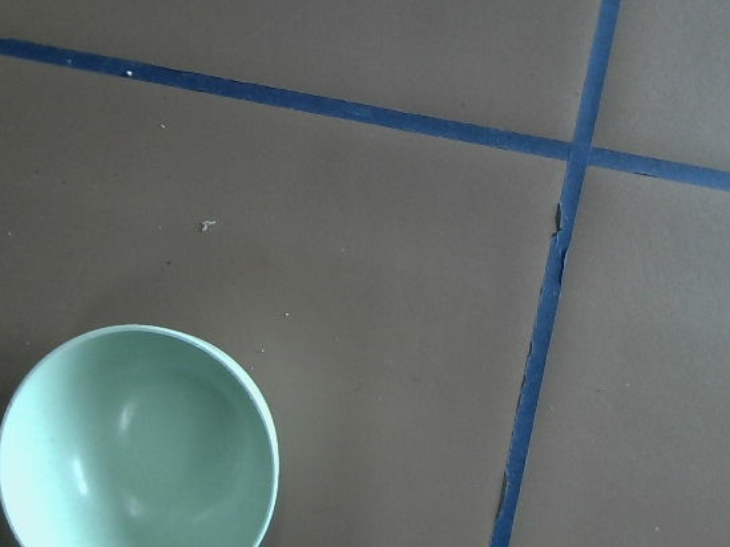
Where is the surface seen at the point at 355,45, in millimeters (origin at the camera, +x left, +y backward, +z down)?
(5, -335, -125)

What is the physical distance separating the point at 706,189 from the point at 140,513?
0.351 metres

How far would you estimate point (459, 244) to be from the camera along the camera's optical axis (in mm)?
334

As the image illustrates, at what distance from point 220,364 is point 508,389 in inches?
6.09

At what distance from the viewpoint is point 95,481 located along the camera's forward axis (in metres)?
0.333

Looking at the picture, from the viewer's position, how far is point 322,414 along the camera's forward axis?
34.4 centimetres

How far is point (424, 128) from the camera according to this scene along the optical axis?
0.333 m

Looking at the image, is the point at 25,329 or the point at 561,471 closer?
the point at 561,471

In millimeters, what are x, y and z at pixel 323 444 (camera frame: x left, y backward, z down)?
(23, -344, 95)

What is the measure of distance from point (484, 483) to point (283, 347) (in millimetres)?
134

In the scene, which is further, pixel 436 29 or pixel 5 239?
pixel 5 239

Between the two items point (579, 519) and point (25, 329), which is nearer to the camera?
point (579, 519)

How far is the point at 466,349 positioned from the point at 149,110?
0.220 meters

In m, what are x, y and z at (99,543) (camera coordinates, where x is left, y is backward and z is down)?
(0.136, -0.321, 0.139)

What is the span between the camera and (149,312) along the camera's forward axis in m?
0.350

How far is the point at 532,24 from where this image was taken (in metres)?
0.327

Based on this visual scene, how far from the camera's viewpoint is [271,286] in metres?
0.343

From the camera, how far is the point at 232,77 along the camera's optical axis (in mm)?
341

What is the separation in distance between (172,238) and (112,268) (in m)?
0.038

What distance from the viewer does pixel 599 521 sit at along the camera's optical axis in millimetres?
332

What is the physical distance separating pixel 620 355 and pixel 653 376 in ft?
0.069
